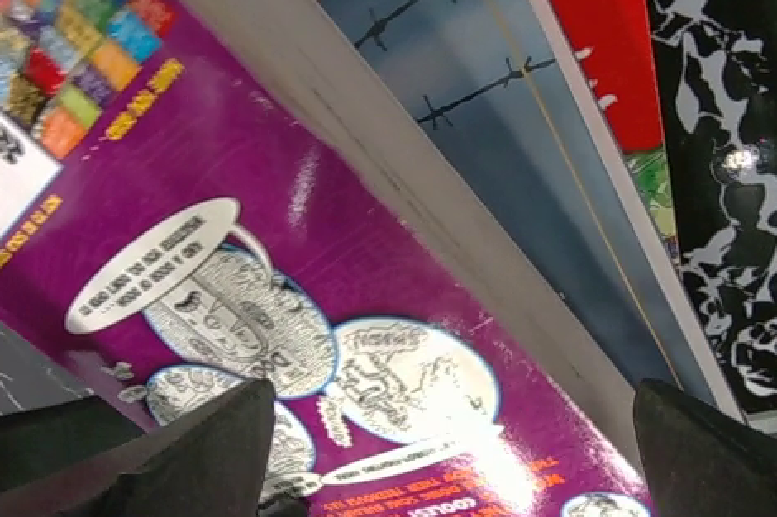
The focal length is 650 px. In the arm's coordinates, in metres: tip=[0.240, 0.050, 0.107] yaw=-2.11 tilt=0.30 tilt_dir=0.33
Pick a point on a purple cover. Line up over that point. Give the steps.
Purple cover: at (128, 202)
Going straight down, the gripper lands at: (453, 388)
Gap right in the picture ≈ -0.067 m
Gap up in the picture ≈ 0.042 m
Picture right, in the arm's axes = (cos(yaw), sin(yaw)) = (cos(-2.11), sin(-2.11)) = (-0.513, -0.858)
Picture up, in the arm's axes = (-sin(yaw), cos(yaw)) = (0.858, -0.513)
Move = gap right * picture right + gap up * picture up = -0.067 * (-0.513, -0.858) + 0.042 * (0.858, -0.513) = (0.070, 0.036) m
Target = tip + move = (0.240, 0.050) + (0.070, 0.036) = (0.310, 0.086) m
Length of the move = sqrt(0.070^2 + 0.036^2) = 0.079 m
Lined up before moving (within 0.02 m)? 0.079 >= 0.02, so no
